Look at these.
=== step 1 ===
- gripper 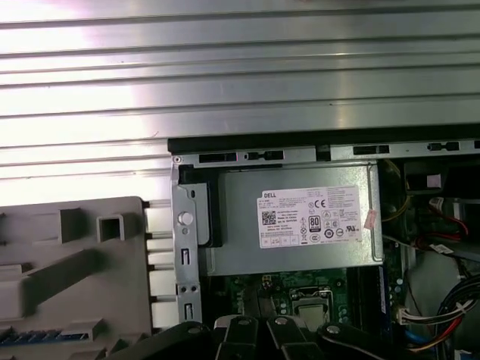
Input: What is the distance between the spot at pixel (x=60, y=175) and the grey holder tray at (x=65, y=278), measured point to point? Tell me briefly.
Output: About 140 mm apart.
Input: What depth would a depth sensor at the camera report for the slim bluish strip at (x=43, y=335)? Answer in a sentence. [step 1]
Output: The slim bluish strip at (x=43, y=335) sits about 349 mm away.
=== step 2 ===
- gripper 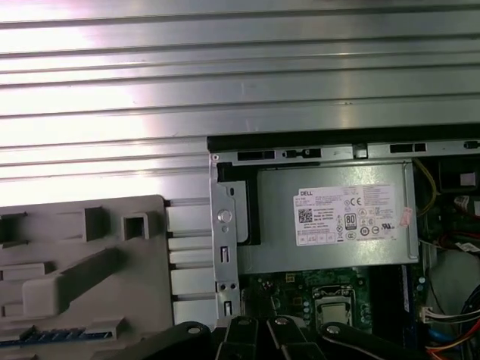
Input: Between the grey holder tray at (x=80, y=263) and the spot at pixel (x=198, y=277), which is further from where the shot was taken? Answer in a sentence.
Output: The spot at pixel (x=198, y=277) is further.
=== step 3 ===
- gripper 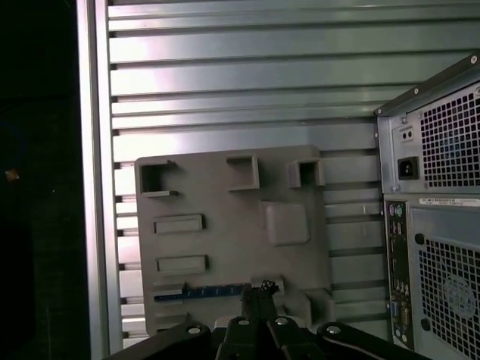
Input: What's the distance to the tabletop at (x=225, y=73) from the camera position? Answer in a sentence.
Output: It's about 362 mm away.
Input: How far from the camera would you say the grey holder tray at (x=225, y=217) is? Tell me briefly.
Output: About 347 mm from the camera.
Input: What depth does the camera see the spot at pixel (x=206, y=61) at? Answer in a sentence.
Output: It's 363 mm away.
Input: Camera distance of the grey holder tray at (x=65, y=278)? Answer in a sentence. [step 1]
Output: That's 300 mm.
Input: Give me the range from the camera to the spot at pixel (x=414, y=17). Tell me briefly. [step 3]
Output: Approximately 372 mm.
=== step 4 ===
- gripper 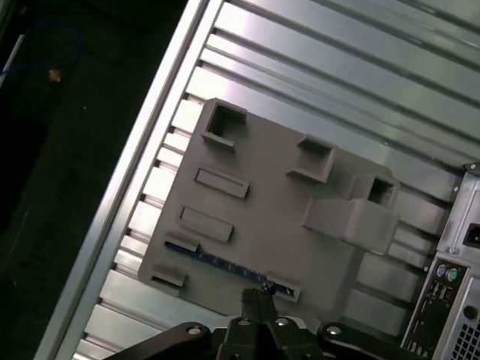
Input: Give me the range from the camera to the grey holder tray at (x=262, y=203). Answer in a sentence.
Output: It's roughly 317 mm from the lens.
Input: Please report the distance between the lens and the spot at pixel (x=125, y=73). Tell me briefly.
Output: 1133 mm.
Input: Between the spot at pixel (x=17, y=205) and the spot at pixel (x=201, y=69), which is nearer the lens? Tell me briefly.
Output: The spot at pixel (x=201, y=69), it seems.
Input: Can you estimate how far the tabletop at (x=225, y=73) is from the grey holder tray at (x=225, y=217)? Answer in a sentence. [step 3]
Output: The distance is about 172 mm.
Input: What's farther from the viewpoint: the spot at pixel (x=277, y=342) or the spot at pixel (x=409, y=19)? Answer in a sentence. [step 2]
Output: The spot at pixel (x=409, y=19) is the more distant one.
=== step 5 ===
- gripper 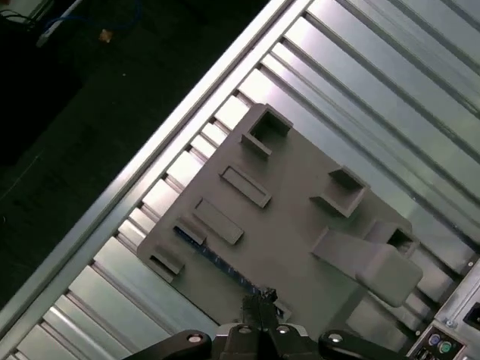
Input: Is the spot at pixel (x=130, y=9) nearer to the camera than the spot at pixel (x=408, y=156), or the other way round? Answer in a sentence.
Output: The spot at pixel (x=408, y=156) is closest.
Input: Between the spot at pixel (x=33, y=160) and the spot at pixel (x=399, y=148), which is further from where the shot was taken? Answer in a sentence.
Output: The spot at pixel (x=33, y=160) sits farther back.
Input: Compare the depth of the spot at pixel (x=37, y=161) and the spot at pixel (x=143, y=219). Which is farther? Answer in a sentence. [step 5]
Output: The spot at pixel (x=37, y=161) is deeper.
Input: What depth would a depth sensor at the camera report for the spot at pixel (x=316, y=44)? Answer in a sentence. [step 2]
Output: Its depth is about 390 mm.
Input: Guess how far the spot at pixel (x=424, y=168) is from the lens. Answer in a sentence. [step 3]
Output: It's roughly 296 mm from the lens.
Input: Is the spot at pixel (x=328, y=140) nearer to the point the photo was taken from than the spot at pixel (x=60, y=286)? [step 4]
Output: yes
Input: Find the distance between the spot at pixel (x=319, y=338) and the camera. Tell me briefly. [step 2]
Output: 102 mm, roughly.
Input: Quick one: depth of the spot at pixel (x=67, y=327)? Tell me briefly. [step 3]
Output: Close to 1107 mm.
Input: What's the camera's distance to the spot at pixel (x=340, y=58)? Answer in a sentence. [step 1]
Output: The spot at pixel (x=340, y=58) sits about 391 mm away.
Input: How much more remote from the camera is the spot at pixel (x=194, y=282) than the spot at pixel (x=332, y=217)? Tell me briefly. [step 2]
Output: 149 mm behind.
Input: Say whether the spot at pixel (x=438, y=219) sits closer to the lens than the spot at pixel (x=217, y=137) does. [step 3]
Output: yes
